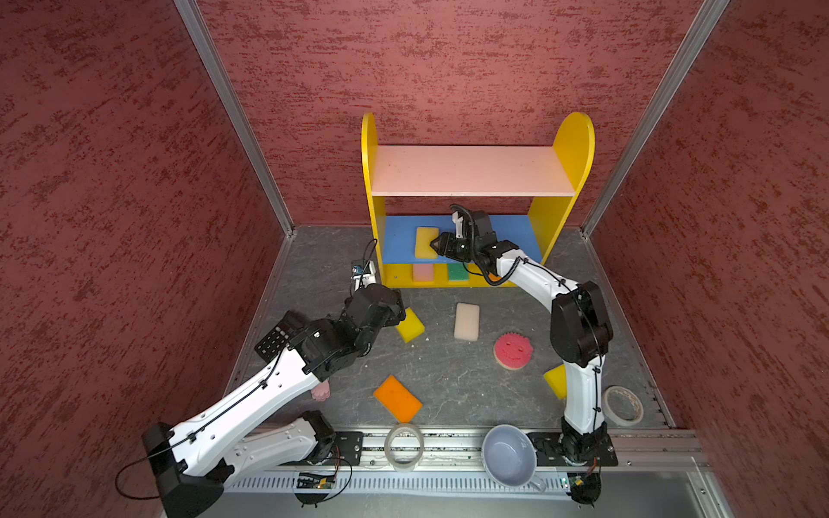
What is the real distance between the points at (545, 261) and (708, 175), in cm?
42.8
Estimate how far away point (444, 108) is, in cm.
90.2
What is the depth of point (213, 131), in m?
0.833
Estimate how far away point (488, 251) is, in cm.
72.1
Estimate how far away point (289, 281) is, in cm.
107.2
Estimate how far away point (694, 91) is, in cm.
79.7
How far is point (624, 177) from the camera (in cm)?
106.3
